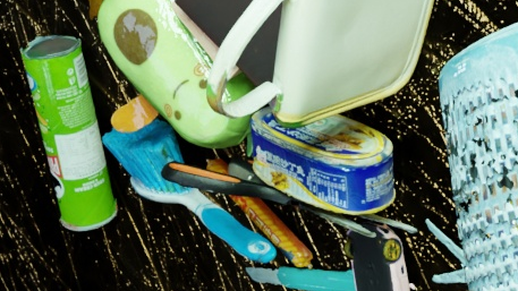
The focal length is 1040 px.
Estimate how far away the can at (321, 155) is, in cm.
87.5
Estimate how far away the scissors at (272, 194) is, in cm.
90.5
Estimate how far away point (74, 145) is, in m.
1.216
